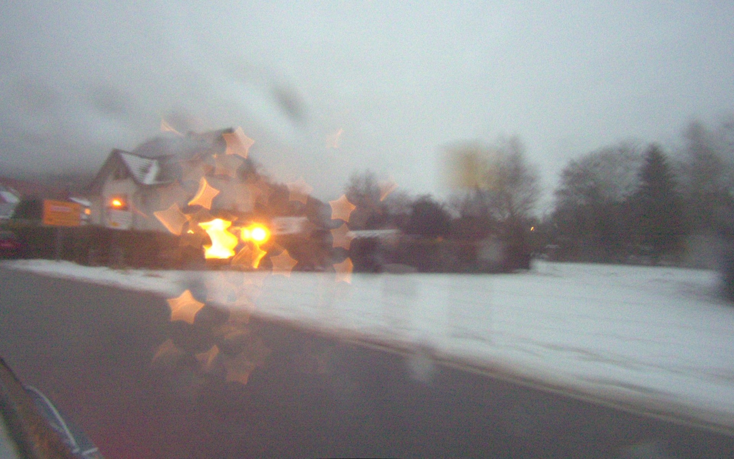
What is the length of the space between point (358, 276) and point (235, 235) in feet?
54.8

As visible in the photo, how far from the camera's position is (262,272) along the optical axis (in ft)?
82.8

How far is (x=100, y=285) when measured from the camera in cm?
1126

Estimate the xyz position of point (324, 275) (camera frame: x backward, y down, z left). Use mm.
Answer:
(-25128, 3025, 2442)

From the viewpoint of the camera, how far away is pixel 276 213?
131 feet

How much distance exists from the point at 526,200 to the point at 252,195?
25935 millimetres

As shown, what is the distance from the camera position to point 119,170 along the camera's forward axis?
31920 millimetres

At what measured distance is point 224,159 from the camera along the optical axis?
3582 centimetres

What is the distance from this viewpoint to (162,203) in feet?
99.2

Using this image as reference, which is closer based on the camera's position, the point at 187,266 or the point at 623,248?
the point at 187,266

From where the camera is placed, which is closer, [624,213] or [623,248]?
[624,213]

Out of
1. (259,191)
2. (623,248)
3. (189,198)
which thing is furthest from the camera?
(623,248)

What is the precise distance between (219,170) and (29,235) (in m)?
15.5

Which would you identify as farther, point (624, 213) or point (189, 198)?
point (624, 213)

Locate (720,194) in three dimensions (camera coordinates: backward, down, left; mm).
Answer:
(-19746, -1713, -18599)

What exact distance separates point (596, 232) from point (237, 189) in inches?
1746

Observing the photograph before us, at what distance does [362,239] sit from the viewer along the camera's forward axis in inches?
1078

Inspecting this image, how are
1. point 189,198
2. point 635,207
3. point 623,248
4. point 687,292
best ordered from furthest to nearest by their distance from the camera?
point 623,248
point 635,207
point 189,198
point 687,292

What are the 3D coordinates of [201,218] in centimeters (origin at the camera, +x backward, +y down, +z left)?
(-2966, -72, 1242)

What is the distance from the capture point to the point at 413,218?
35.1 m

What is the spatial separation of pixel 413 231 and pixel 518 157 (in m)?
11.0

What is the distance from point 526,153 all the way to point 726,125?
13.1 m

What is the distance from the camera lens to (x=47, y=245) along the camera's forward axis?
21744 mm
